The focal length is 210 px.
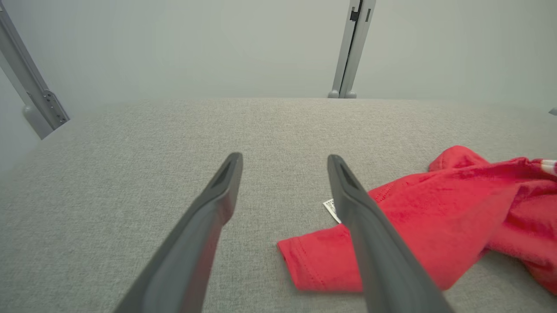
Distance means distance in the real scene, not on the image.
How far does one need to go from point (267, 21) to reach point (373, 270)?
27.67 inches

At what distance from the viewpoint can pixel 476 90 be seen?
807 mm

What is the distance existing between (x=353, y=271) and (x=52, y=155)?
37.1 centimetres

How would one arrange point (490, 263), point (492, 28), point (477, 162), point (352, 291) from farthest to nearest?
point (492, 28) > point (477, 162) > point (490, 263) > point (352, 291)

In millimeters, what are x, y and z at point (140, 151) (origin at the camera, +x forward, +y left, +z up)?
(260, 171, -6)

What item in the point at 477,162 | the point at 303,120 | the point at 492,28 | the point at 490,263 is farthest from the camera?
the point at 492,28

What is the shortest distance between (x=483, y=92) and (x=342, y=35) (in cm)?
64.8

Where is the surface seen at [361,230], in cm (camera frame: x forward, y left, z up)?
(7.1, -2.8, -2.8)

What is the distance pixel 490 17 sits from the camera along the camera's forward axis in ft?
2.12

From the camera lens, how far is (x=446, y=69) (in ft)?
2.46

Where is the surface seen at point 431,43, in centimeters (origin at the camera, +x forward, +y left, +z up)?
(69.0, -50.8, 34.7)

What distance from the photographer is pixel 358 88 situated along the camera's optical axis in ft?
2.55

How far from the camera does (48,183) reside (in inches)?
8.71

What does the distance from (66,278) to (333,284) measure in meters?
0.20

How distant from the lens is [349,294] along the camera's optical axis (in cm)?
15.2

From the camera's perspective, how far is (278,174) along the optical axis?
0.24 m

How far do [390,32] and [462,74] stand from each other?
1.161 ft

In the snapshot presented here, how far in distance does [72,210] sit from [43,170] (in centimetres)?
9.8

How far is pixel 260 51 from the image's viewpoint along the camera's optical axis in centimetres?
67.6

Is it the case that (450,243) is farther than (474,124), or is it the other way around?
(474,124)

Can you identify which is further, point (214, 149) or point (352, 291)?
point (214, 149)

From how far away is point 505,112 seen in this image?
1.387 ft

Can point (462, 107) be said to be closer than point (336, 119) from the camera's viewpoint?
No
